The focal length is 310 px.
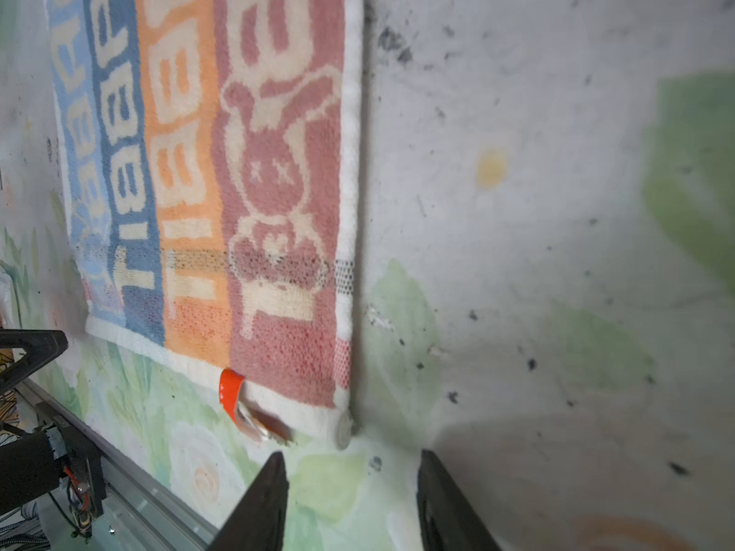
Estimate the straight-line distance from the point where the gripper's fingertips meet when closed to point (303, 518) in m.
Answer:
0.064

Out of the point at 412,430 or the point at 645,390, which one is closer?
the point at 645,390

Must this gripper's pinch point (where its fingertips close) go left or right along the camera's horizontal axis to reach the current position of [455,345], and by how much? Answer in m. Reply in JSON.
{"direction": "right", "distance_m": 0.031}

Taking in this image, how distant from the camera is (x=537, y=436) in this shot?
0.080 meters

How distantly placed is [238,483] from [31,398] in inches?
20.19

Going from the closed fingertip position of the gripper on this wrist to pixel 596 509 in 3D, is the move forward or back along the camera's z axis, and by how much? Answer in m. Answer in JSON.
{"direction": "back", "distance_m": 0.017}

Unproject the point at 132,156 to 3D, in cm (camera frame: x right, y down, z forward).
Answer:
(-13.4, -6.3, 17.2)

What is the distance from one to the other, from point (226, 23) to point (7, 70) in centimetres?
34.9

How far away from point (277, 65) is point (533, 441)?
136mm

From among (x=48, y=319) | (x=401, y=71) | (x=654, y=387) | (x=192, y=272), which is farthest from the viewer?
(x=48, y=319)

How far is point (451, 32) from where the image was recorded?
0.083 metres

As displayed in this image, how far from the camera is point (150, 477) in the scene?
0.220 m

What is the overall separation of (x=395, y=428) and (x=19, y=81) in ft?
1.397

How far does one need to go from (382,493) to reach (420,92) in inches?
4.79

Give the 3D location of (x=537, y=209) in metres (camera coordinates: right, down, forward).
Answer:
(0.040, -0.014, 0.076)

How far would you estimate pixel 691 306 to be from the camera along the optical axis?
0.064 meters

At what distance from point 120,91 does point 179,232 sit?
0.298ft

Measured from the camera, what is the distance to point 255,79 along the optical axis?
116mm

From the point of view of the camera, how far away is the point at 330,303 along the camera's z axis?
10.7cm

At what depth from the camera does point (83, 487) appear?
278mm

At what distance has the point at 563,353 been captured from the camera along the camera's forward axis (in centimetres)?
7.6

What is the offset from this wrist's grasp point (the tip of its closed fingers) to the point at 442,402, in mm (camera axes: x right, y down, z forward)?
(28, -19, 1)

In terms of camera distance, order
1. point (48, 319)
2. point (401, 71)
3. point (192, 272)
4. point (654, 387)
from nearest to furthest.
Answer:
point (654, 387)
point (401, 71)
point (192, 272)
point (48, 319)

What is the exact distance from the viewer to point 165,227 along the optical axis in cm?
16.1

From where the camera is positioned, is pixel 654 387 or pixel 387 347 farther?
pixel 387 347

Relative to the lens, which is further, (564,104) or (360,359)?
(360,359)

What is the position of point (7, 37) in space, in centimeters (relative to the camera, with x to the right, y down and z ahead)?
(-33.0, -20.5, 27.8)
